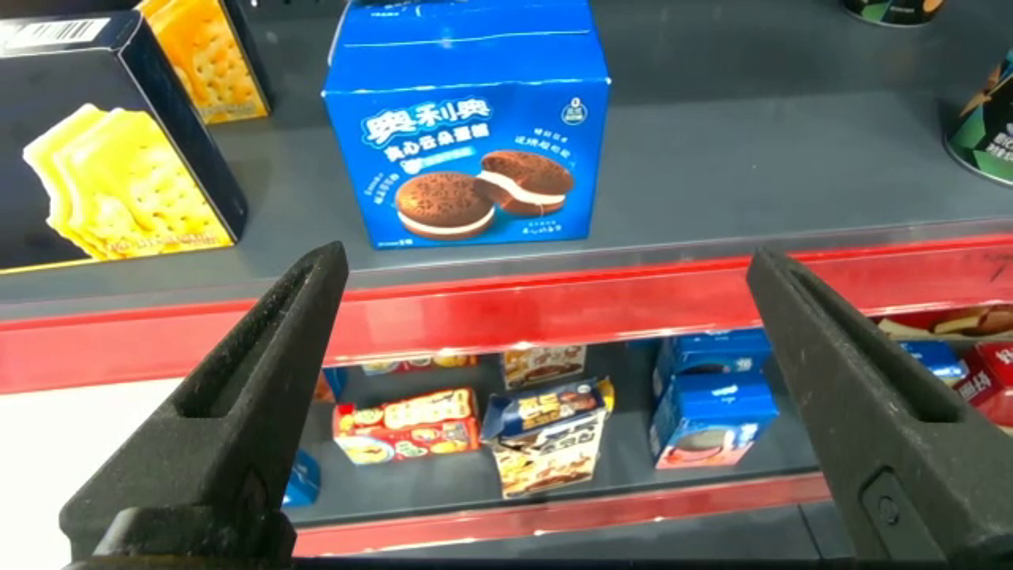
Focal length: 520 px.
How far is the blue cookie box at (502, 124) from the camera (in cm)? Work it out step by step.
Physical size ≈ 11.2 cm
Edge pixels: (333, 124), (603, 124)
Size in the image = 603 − 333 = 270 px
Distance from the camera = focal length × physical size / size in the image = 520 × 11.2 / 270 = 21.6 cm
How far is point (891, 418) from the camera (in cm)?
7.7
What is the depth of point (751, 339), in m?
0.547
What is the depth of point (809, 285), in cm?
10.7
